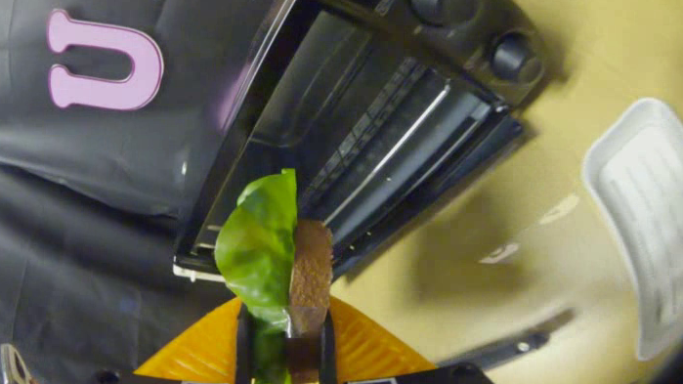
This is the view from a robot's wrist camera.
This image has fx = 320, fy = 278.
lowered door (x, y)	[435, 168]
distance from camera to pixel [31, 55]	40 cm.
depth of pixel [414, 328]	25 cm.
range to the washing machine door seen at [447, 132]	No washing machine door visible.
